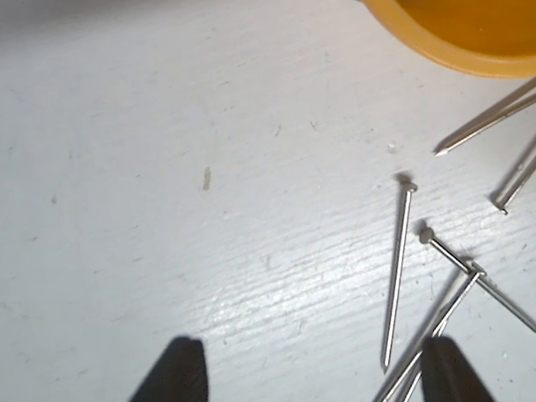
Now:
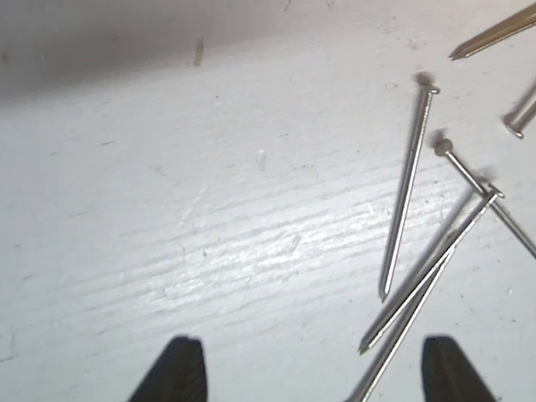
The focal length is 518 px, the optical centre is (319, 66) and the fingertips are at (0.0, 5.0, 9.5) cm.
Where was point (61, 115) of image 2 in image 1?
[99, 241]
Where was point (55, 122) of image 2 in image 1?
[95, 247]
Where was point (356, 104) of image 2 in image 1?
[345, 204]
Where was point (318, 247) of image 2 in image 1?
[322, 328]
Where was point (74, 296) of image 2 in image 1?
[120, 386]
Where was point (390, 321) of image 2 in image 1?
[393, 389]
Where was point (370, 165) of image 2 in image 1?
[362, 255]
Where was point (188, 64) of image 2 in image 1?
[199, 188]
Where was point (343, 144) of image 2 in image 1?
[336, 239]
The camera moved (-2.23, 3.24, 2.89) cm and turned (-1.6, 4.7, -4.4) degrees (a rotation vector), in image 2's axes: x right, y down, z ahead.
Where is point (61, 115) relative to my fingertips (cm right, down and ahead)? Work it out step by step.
In image 1: (99, 241)
Lens distortion: small, but non-square pixels can throw off triangulation
Depth: about 14.7 cm
Right of the camera = (x - centre x) * depth / focal length = (61 - 319) * 14.7 / 518 = -7.3 cm
Down from the camera = (y - centre y) * depth / focal length = (115 - 66) * 14.7 / 518 = 1.4 cm
From the fingertips = (right, down, depth) - fingertips = (-7.3, 1.4, 14.7) - (0.0, 5.0, 9.5) = (-7.3, -3.6, 5.2) cm
Between the fingers? no
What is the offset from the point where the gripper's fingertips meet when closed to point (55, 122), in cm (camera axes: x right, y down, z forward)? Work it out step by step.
In image 1: (95, 247)
Lens distortion: small, but non-square pixels can throw off triangulation
Depth: about 14.7 cm
Right of the camera = (x - centre x) * depth / focal length = (55 - 319) * 14.7 / 518 = -7.5 cm
Down from the camera = (y - centre y) * depth / focal length = (122 - 66) * 14.7 / 518 = 1.6 cm
From the fingertips = (right, down, depth) - fingertips = (-7.5, 1.6, 14.7) - (0.0, 5.0, 9.5) = (-7.5, -3.4, 5.2) cm
Between the fingers? no
